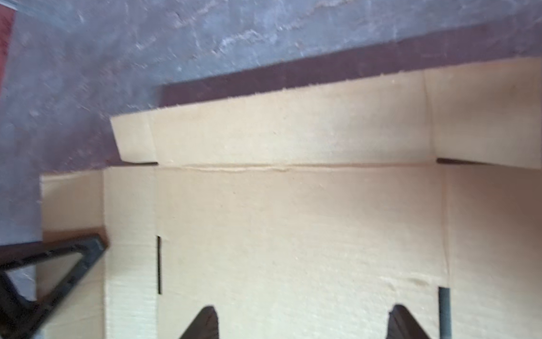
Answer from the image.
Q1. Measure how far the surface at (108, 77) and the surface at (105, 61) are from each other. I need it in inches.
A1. 0.9

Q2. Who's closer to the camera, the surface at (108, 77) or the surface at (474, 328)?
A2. surface at (474, 328)

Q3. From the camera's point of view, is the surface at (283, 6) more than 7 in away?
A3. Yes

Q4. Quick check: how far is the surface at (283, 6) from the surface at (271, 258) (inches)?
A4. 6.2

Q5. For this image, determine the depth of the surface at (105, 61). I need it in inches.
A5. 14.2

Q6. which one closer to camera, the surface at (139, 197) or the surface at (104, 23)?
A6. surface at (139, 197)

